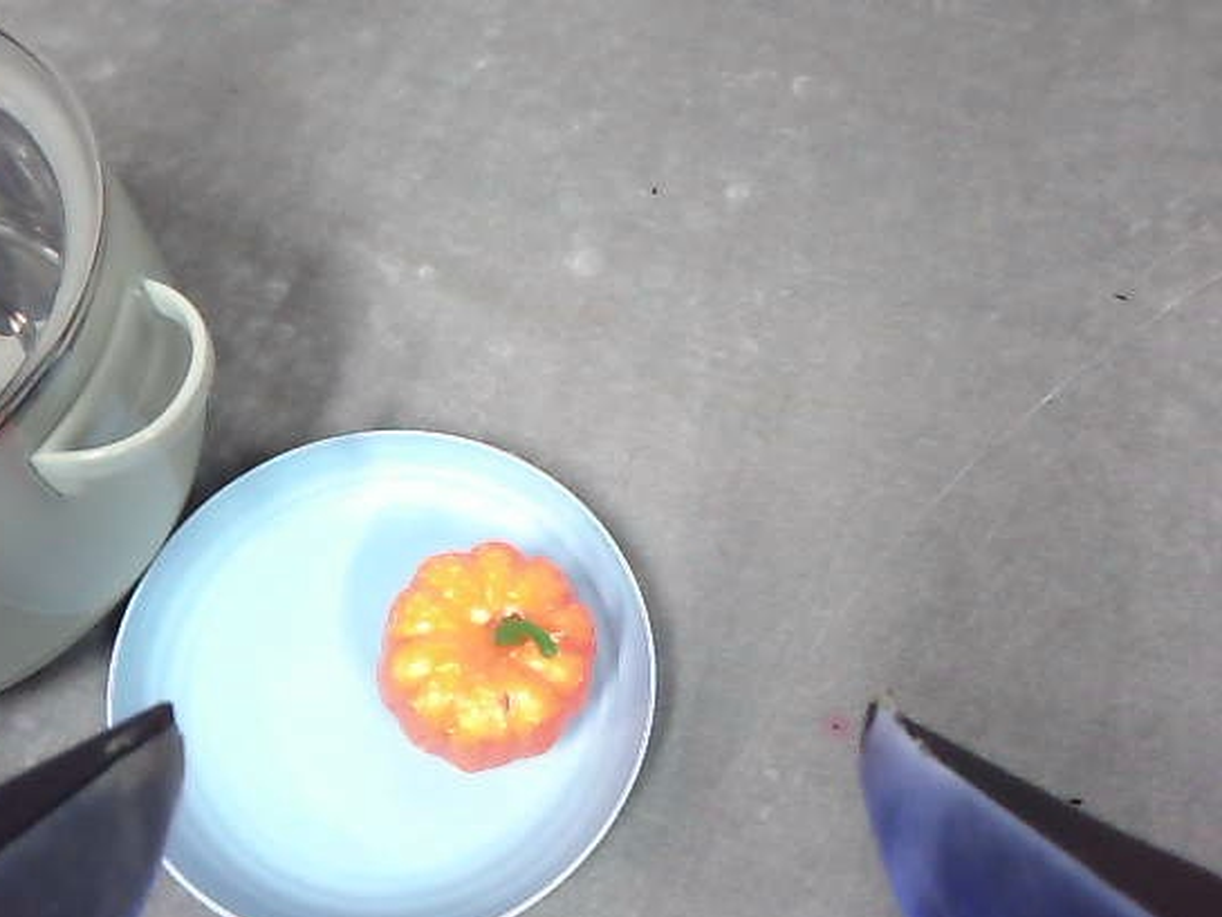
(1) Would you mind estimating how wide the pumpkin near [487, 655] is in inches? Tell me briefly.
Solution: About 3.0 inches across.
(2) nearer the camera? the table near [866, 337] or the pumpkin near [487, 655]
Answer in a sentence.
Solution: That would be the pumpkin.
